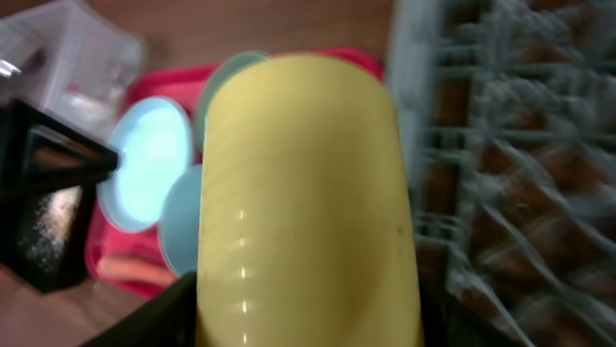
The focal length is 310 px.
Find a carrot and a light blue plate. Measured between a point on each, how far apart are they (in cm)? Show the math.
Carrot: pixel (120, 268), depth ~ 38.5 cm
Light blue plate: pixel (150, 140), depth ~ 44.9 cm
Offset in the image plane ~ 16.6 cm
Depth offset = 44.9 - 38.5 = 6.4 cm
Straight-line distance = sqrt(offset in the image plane**2 + depth offset**2) = sqrt(16.6**2 + 6.4**2) = 17.8 cm
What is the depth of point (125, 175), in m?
0.46
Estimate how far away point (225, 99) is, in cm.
8.7
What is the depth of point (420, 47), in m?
0.22
